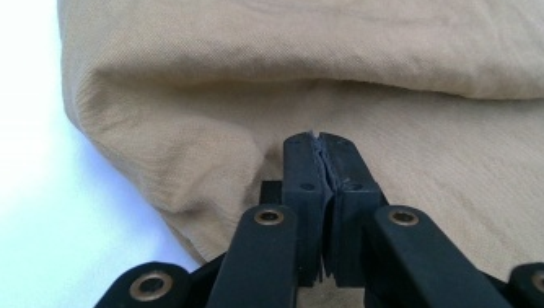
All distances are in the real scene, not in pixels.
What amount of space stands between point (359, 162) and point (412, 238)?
3.0 centimetres

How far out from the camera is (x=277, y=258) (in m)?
0.060

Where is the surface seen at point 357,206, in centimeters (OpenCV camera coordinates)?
(1.9, 1.2, 7.7)

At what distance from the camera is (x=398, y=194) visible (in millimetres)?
126

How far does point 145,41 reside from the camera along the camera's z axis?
0.093 metres

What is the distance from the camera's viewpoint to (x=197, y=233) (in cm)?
9.6

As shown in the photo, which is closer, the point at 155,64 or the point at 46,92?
the point at 155,64

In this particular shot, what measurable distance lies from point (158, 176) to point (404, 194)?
85 mm

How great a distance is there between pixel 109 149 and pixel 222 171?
0.030 metres

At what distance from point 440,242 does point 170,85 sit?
0.080m

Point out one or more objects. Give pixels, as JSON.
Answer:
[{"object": "fabric", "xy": [434, 43]}]

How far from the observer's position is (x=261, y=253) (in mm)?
61

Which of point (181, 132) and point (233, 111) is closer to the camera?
point (181, 132)

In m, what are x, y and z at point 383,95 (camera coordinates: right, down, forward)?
(0.050, -0.026, 0.156)

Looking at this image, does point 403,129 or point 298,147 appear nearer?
point 298,147

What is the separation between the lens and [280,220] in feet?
0.231

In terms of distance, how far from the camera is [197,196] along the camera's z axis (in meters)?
0.095

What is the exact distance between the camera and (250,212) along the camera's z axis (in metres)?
0.073
